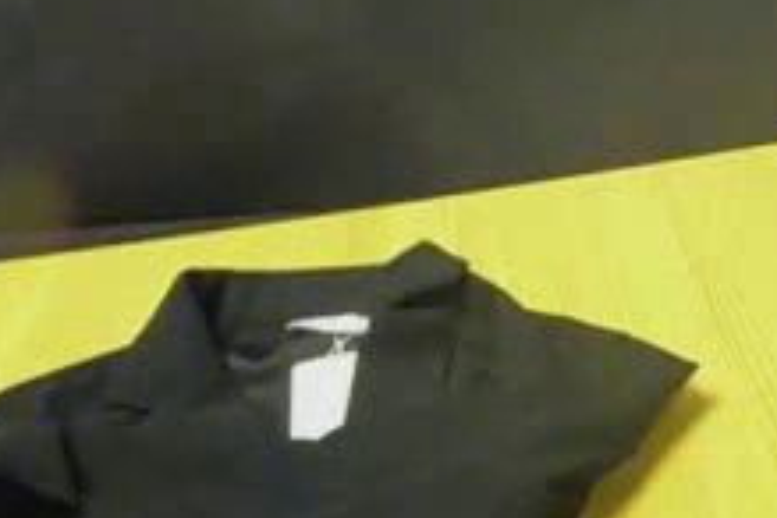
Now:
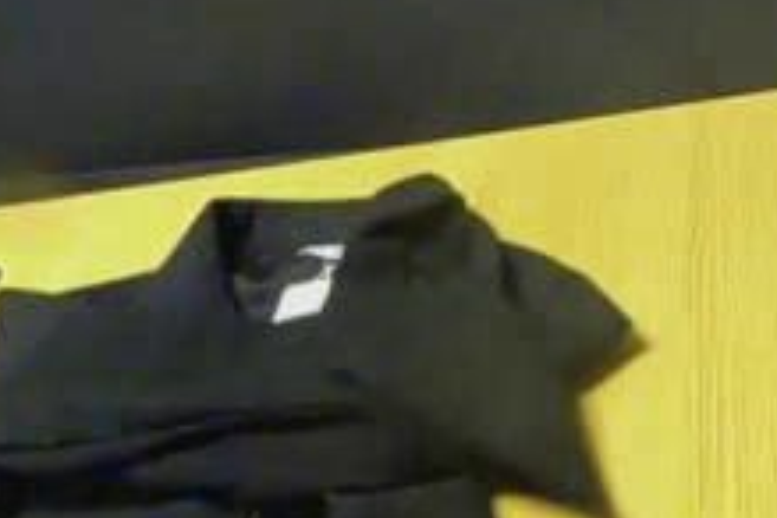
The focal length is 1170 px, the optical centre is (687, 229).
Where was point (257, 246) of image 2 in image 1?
[234, 320]
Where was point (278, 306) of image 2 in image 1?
[289, 386]
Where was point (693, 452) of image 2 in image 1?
out of view
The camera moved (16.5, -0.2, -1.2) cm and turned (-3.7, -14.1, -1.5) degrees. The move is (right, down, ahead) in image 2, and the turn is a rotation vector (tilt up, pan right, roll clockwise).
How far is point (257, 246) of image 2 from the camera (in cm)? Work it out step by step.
Match in image 1: (234, 320)
Lens distortion: too large to triangulate
Estimated depth ≈ 66.2 cm
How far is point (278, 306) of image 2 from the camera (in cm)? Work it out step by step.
Match in image 1: (289, 386)
Lens distortion: too large to triangulate
Estimated depth ≈ 59.1 cm
